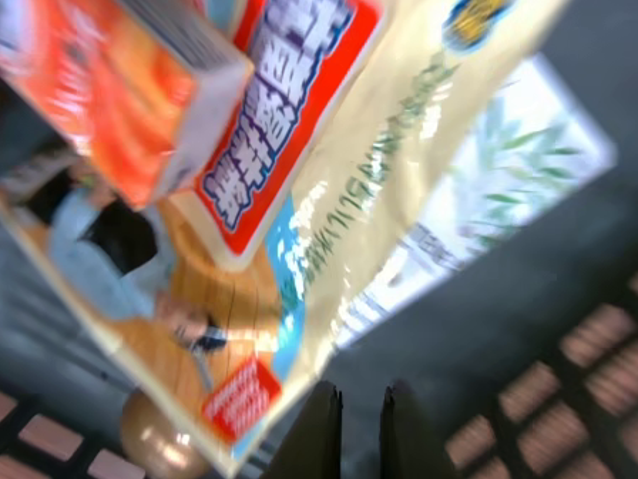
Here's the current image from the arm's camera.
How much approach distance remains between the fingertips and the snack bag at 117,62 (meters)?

0.059

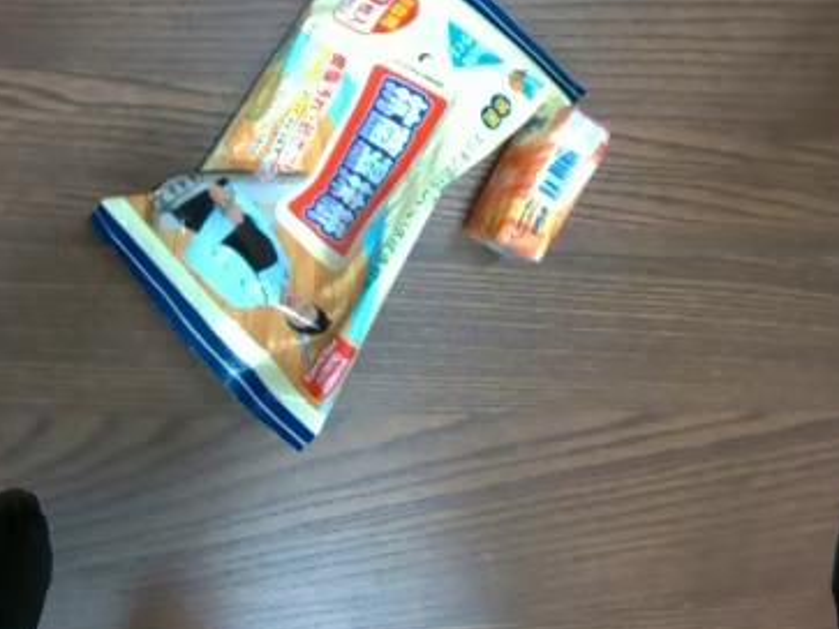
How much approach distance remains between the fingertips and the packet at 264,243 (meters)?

0.229

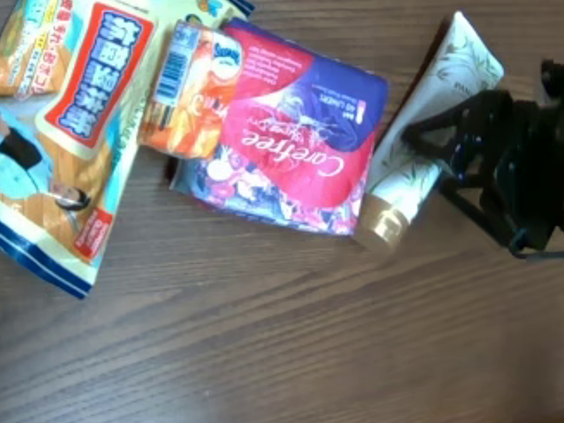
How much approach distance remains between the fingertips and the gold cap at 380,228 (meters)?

0.284

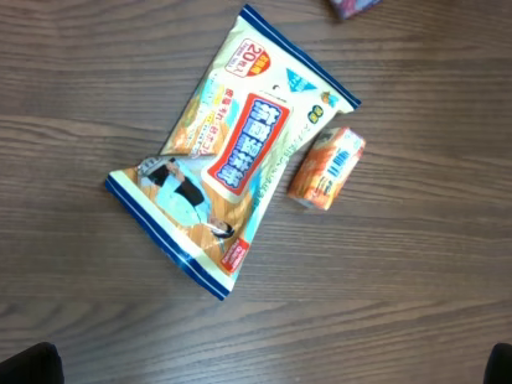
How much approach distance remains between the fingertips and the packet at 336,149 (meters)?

0.281

